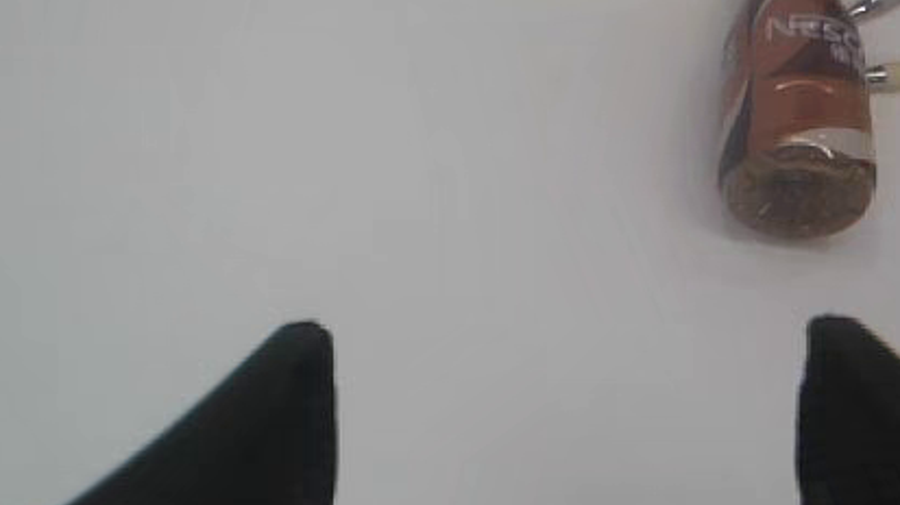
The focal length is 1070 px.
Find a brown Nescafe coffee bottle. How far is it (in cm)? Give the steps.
Position in the image: (796, 129)
Edge pixels: (728, 70), (864, 70)
Size in the image = 864 - 728 = 136 px
True size ~ 5.0 cm
Depth = focal length * true size / size in the image = 1070 * 5.0 / 136 = 39.3 cm
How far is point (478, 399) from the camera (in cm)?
37.1
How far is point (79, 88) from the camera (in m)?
0.456
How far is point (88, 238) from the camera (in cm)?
40.8
